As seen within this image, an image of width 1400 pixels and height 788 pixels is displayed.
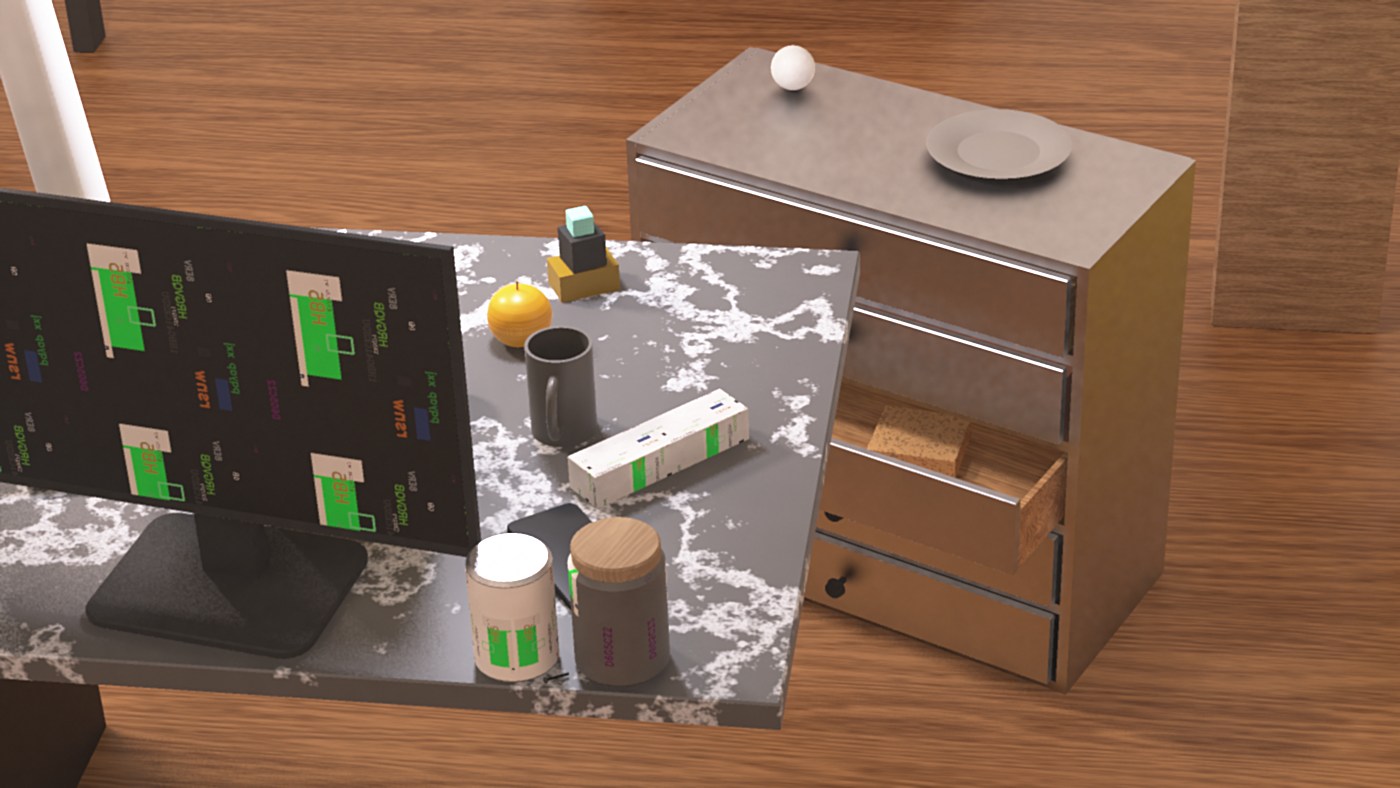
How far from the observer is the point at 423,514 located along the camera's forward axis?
7.711 ft

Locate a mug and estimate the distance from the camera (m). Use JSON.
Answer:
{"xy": [561, 386], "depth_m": 2.605}

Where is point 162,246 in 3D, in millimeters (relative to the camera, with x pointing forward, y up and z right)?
(2274, 123, -448)

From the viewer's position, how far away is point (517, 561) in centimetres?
230.9

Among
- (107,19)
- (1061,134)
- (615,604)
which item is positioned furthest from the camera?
(107,19)

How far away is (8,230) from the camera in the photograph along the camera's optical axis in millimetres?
2314

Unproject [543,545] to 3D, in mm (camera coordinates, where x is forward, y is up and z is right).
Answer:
(2327, -129, -134)

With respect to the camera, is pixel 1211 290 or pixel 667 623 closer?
pixel 667 623

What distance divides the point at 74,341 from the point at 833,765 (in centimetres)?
134.6

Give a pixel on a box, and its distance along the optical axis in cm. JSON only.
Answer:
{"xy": [658, 448], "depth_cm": 257.3}

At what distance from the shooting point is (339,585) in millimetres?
2454

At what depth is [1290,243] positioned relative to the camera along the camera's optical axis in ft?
13.462

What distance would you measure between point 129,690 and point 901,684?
100.4cm

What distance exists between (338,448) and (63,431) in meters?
0.269

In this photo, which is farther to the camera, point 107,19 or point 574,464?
point 107,19

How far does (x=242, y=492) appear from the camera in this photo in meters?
2.399

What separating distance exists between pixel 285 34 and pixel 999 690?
2300 mm

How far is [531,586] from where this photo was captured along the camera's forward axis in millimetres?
2294

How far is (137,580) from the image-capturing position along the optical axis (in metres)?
2.470
